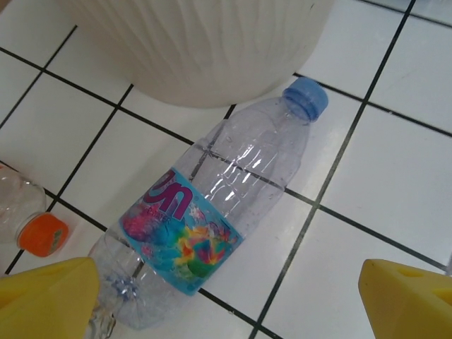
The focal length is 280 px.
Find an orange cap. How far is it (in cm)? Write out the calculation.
Pixel: (44, 235)
Edge pixels: (26, 224), (61, 247)
Size in pixels = √((61 - 26)² + (247 - 224)²) = 42 px
True size ≈ 3.2 cm
Depth = focal length × true size / size in pixels = 280 × 3.2 / 42 = 21.3 cm
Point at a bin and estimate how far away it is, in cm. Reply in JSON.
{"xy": [205, 42], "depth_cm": 16.0}
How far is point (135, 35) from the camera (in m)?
0.156
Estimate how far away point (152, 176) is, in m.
0.241
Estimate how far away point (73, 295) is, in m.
0.081
